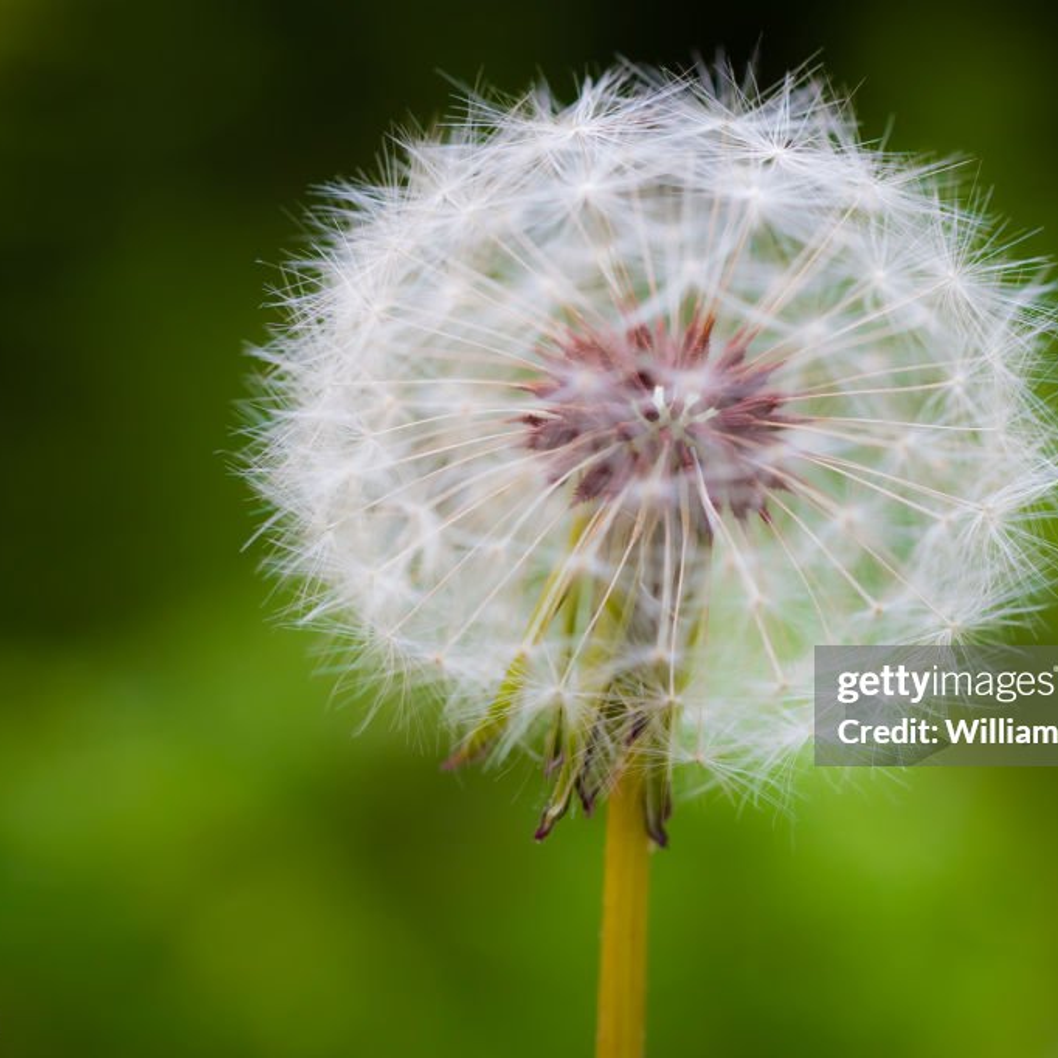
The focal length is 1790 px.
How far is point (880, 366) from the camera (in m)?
0.11
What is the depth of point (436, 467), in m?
0.11
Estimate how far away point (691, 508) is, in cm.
9.6
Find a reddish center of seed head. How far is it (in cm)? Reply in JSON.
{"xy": [661, 418], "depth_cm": 9.6}
